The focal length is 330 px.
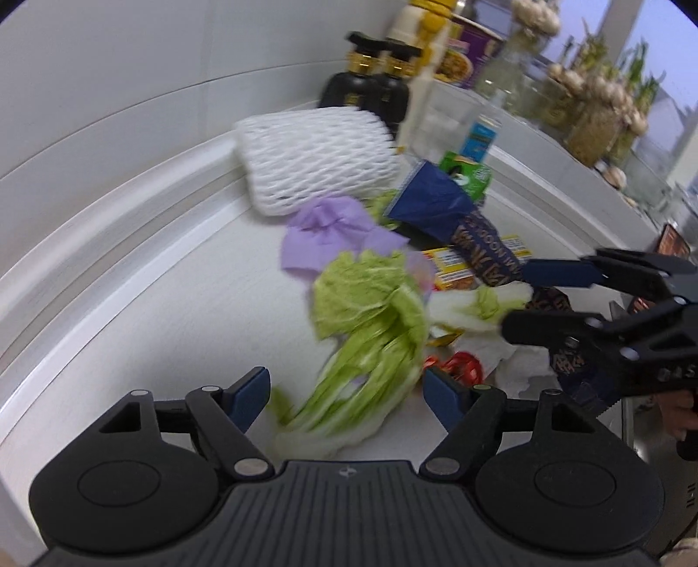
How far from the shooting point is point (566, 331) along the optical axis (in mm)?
123

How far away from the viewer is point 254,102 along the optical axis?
21.9cm

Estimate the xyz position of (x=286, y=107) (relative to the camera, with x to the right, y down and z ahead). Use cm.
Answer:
(-6.3, -17.6, 26.1)

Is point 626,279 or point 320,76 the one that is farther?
point 320,76

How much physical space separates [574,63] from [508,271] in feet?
1.257

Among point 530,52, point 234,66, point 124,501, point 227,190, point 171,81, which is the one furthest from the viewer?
point 530,52

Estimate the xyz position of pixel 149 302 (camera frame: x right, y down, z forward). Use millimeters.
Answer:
(-132, 6, 176)

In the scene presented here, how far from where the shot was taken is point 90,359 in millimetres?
141

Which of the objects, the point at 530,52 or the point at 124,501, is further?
the point at 530,52

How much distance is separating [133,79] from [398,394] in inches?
9.22

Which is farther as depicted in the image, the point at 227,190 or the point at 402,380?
the point at 227,190

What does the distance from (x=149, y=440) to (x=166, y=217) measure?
0.580ft

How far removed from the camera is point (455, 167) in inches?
11.11

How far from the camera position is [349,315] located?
0.182m

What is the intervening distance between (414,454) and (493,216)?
0.313 m

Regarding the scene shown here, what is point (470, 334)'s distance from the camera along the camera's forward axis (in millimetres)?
192

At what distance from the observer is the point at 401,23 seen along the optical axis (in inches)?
10.44

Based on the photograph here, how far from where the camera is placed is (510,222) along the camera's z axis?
1.221ft

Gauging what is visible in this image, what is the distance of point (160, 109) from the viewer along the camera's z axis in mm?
145

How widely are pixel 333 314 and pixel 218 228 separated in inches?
4.78

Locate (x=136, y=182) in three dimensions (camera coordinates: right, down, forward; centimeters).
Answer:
(-13.6, -6.9, 15.8)

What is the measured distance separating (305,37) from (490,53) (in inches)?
11.36

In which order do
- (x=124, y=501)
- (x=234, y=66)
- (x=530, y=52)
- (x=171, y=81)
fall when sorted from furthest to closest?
(x=530, y=52)
(x=234, y=66)
(x=171, y=81)
(x=124, y=501)
